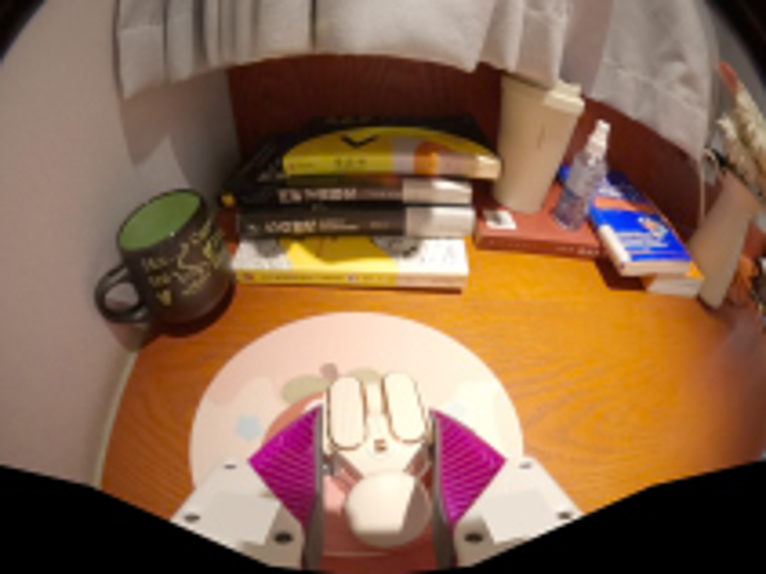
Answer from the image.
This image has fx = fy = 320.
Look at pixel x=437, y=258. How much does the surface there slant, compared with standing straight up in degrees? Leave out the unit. 80
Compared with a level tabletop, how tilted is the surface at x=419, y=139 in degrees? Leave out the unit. 2
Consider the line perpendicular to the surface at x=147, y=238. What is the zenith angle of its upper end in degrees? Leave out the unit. 2
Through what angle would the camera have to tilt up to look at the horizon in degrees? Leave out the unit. 47
